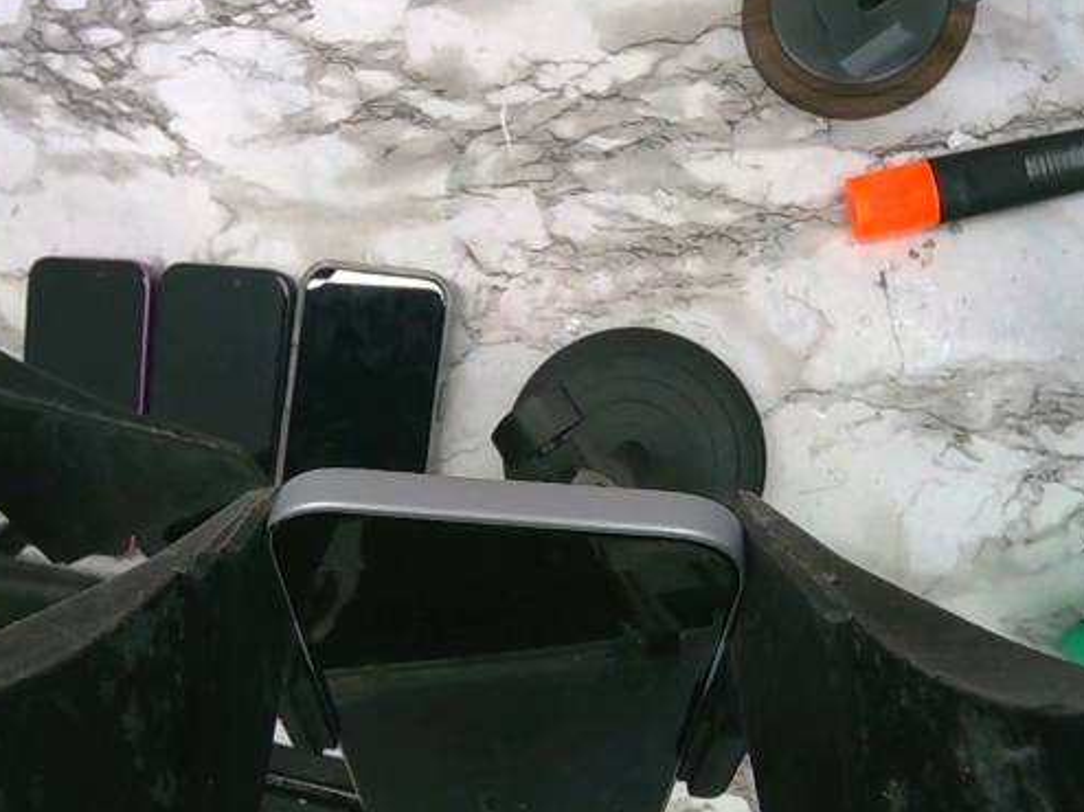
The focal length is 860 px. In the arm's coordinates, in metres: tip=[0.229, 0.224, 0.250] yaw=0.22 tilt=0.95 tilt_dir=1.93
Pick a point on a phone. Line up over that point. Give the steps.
Phone: at (371, 347)
Where the gripper would land: (508, 516)
Error right in the picture ≈ -0.117 m
Error up in the picture ≈ 0.062 m
Picture right, in the arm's axes = (cos(yaw), sin(yaw)) = (cos(0.22), sin(0.22)) = (0.976, 0.218)
Picture up, in the arm's axes = (-sin(yaw), cos(yaw)) = (-0.218, 0.976)
Move = error right · picture right + error up · picture up = -0.117 · (0.976, 0.218) + 0.062 · (-0.218, 0.976) = (-0.128, 0.035) m
Target = tip + move = (0.229, 0.224) + (-0.128, 0.035) = (0.101, 0.259) m
Length of the move = √((-0.128)² + 0.035²) = 0.133 m
Lined up already (within 0.02 m)? 0.133 ≥ 0.02, so no
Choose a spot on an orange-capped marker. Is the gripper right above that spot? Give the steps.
Orange-capped marker: at (898, 200)
Where the gripper would land: (508, 516)
Error right in the picture ≈ 0.110 m
Error up in the picture ≈ 0.111 m
Picture right, in the arm's axes = (cos(yaw), sin(yaw)) = (cos(0.22), sin(0.22)) = (0.976, 0.218)
Picture up, in the arm's axes = (-sin(yaw), cos(yaw)) = (-0.218, 0.976)
Move = error right · picture right + error up · picture up = 0.110 · (0.976, 0.218) + 0.111 · (-0.218, 0.976) = (0.083, 0.132) m
Target = tip + move = (0.229, 0.224) + (0.083, 0.132) = (0.312, 0.356) m
Length of the move = √(0.083² + 0.132²) = 0.156 m
Lined up (within 0.02 m)? 0.156 ≥ 0.02, so no
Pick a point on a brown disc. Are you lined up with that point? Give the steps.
Brown disc: at (830, 99)
Where the gripper would land: (508, 516)
Error right in the picture ≈ 0.087 m
Error up in the picture ≈ 0.159 m
Picture right, in the arm's axes = (cos(yaw), sin(yaw)) = (cos(0.22), sin(0.22)) = (0.976, 0.218)
Picture up, in the arm's axes = (-sin(yaw), cos(yaw)) = (-0.218, 0.976)
Move = error right · picture right + error up · picture up = 0.087 · (0.976, 0.218) + 0.159 · (-0.218, 0.976) = (0.050, 0.174) m
Target = tip + move = (0.229, 0.224) + (0.050, 0.174) = (0.279, 0.398) m
Length of the move = √(0.050² + 0.174²) = 0.181 m
Lined up (within 0.02 m)? 0.181 ≥ 0.02, so no
